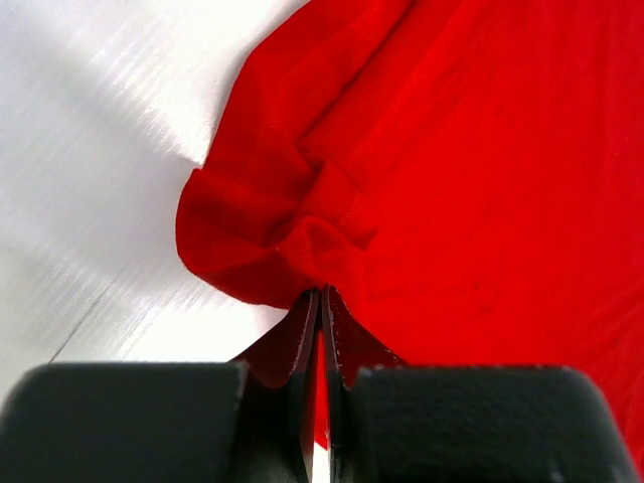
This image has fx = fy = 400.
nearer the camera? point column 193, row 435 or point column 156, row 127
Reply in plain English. Point column 193, row 435, it seems.
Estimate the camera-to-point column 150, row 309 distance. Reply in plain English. Maybe 0.160 m.
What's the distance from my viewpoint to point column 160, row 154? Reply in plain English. I'd say 0.147 m.
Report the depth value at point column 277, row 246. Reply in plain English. It's about 0.157 m away.
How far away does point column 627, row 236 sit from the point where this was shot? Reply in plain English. The depth is 0.315 m.
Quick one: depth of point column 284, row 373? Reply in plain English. It's roughly 0.070 m from the lens.
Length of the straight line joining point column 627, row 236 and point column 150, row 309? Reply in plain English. Just about 0.353 m.
